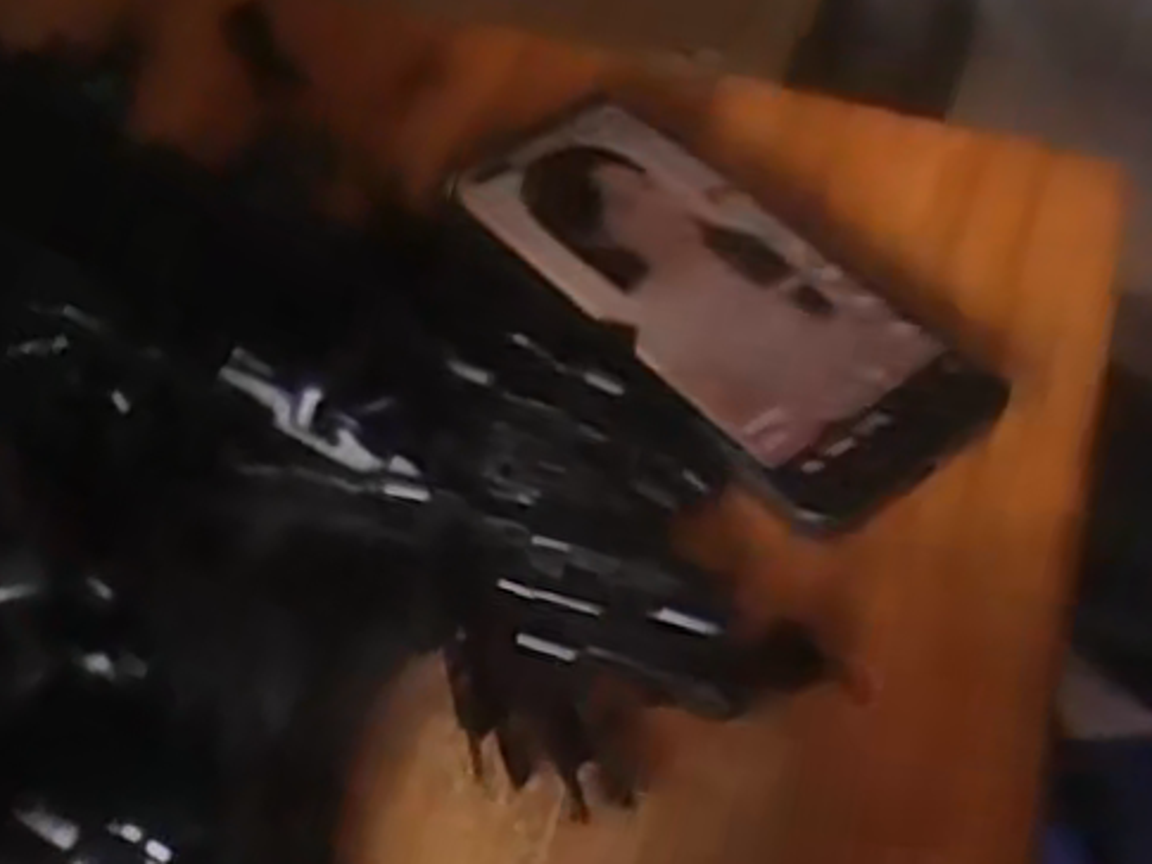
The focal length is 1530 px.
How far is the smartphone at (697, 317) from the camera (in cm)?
44.1
